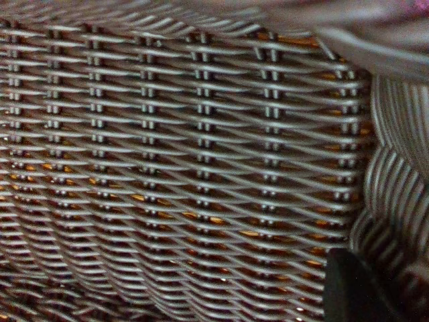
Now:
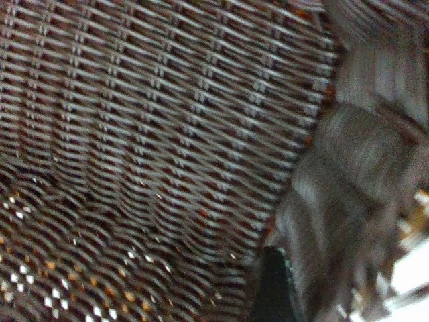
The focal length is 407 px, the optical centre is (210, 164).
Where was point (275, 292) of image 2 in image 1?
on the gripper
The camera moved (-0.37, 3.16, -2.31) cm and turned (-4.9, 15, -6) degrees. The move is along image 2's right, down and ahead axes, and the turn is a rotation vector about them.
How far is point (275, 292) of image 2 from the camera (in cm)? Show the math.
In image 1: it moves with the camera, so can't triangulate
Estimated depth ≈ 9.6 cm
